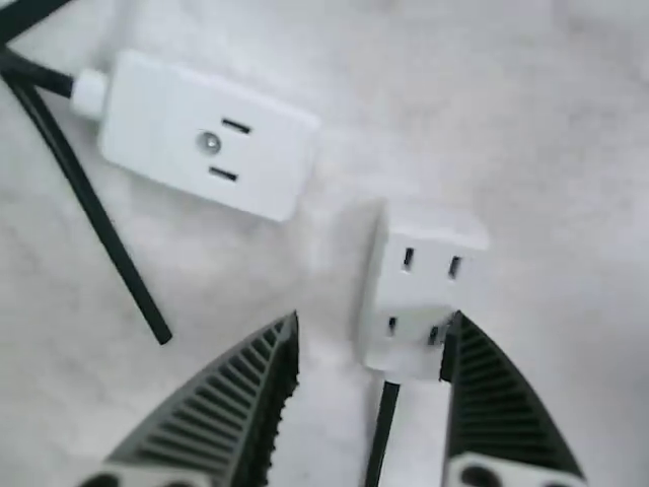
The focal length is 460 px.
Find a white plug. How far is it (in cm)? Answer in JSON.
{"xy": [424, 251], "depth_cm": 12.2}
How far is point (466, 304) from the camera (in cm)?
12.8
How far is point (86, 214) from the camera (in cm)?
13.5
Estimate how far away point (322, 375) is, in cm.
16.1
